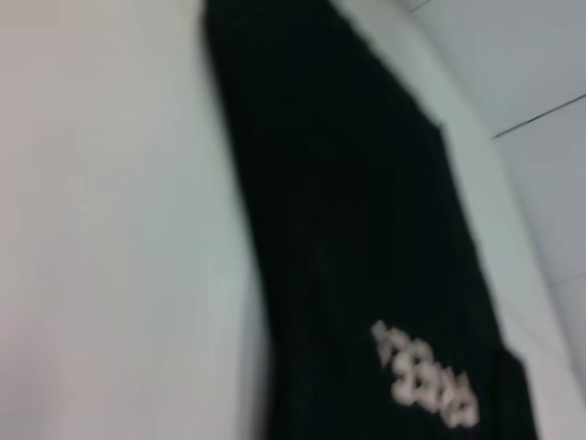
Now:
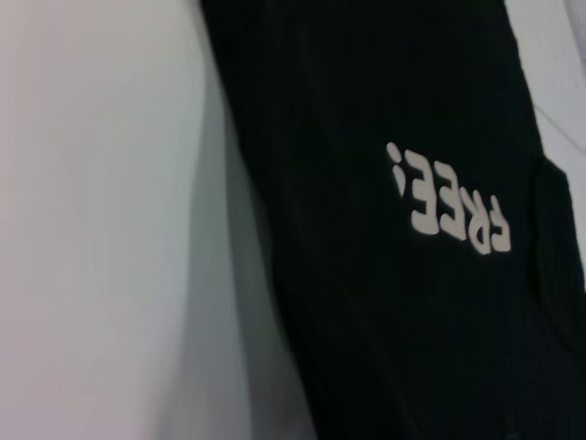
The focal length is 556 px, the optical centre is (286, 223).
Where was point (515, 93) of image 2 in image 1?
[482, 284]
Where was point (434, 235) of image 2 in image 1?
[410, 406]
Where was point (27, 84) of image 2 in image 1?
[140, 266]
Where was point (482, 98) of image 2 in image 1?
[453, 287]
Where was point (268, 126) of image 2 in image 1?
[291, 303]
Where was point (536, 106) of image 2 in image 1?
[500, 296]
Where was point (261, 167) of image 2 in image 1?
[283, 334]
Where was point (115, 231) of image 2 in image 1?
[182, 377]
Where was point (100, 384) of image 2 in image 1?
out of view
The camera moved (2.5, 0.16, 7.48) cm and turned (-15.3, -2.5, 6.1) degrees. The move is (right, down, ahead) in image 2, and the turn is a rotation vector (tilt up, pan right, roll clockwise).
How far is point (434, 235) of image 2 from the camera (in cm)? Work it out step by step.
In image 1: (410, 406)
Lens distortion: small
Without the rotation = (410, 406) rotated by (15.3, 2.5, -6.1) degrees = (440, 238)
Disparity in x = 440 - 434 = 6 px, too small to triangulate
Depth ≈ 34.8 cm
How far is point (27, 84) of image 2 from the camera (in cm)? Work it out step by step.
In image 1: (140, 266)
Lens distortion: small
Without the rotation = (140, 266) rotated by (15.3, 2.5, -6.1) degrees = (162, 131)
Disparity in x = 162 - 27 = 135 px
Pixels from centre = 162 - 286 = -124 px
Depth = (focal length × move right - pixels from centre × move ahead) / disparity = (556 × 2.5 - (-124) × 7.48) / 135 = (1390 - (-927.52)) / 135 = 2317.52 / 135 = 17.2 cm
